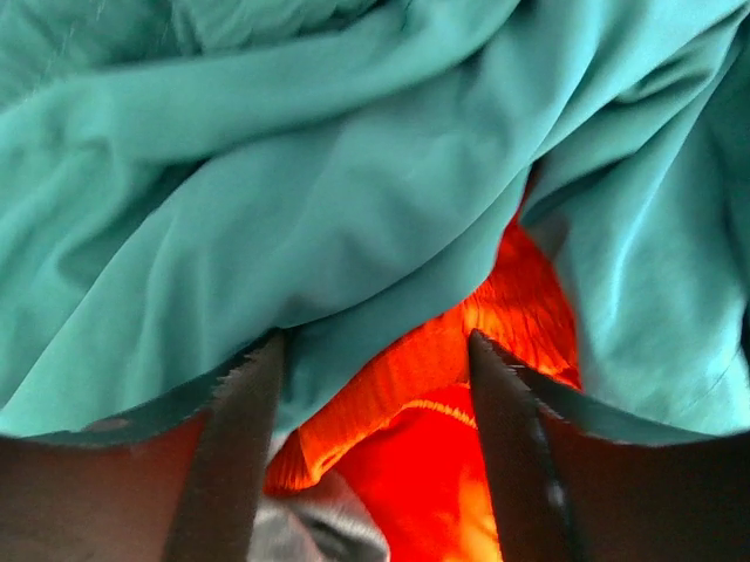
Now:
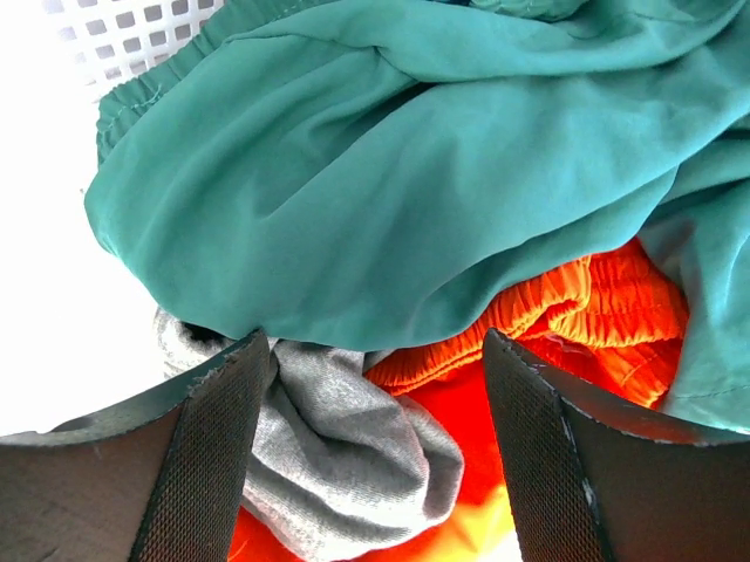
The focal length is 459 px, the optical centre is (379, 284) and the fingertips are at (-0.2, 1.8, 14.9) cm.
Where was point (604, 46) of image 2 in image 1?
[389, 54]
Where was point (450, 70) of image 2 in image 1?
[190, 146]
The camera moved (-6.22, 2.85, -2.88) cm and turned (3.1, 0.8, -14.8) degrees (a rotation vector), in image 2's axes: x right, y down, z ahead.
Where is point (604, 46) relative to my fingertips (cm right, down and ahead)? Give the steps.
Same point in image 1: (389, 54)
Lens distortion: small
Corrected for the turn = (389, 54) rotated by (-3.1, -0.8, 14.8) degrees = (436, 93)
Parallax in x = 436 − 604 = -168 px
Pixels from centre = 436 − 379 = 57 px
Depth = (focal length × move right − pixels from centre × move ahead) / parallax = (459 × (-6.22) − 57 × (-2.88)) / (-168) = (-2854.98 − (-164.16)) / (-168) = -2690.82 / (-168) = 16.0 cm
Right of the camera = (x − centre x) × depth / focal length = (604 − 379) × 16.0 / 459 = 7.8 cm
Down from the camera = (y − centre y) × depth / focal length = (46 − 284) × 16.0 / 459 = -8.3 cm
Offset = (right, down, depth) − fingertips = (7.8, -8.3, 16.0) − (-0.2, 1.8, 14.9) = (8.0, -10.1, 1.1) cm
Is that point where the fingertips would close? no
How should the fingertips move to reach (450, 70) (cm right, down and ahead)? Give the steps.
Same point in image 1: (190, 146)
Lens distortion: small
Corrected for the turn = (190, 146) rotated by (-3.1, -0.8, 14.8) degrees = (224, 128)
Parallax in x = 224 − 450 = -226 px
Pixels from centre = 224 − 379 = -155 px
Depth = (focal length × move right − pixels from centre × move ahead) / parallax = (459 × (-6.22) − (-155) × (-2.88)) / (-226) = (-2854.98 − 446.4) / (-226) = -3301.38 / (-226) = 14.6 cm
Right of the camera = (x − centre x) × depth / focal length = (450 − 379) × 14.6 / 459 = 2.3 cm
Down from the camera = (y − centre y) × depth / focal length = (70 − 284) × 14.6 / 459 = -6.8 cm
Offset = (right, down, depth) − fingertips = (2.3, -6.8, 14.6) − (-0.2, 1.8, 14.9) = (2.5, -8.6, -0.3) cm
Is that point where the fingertips would close? no
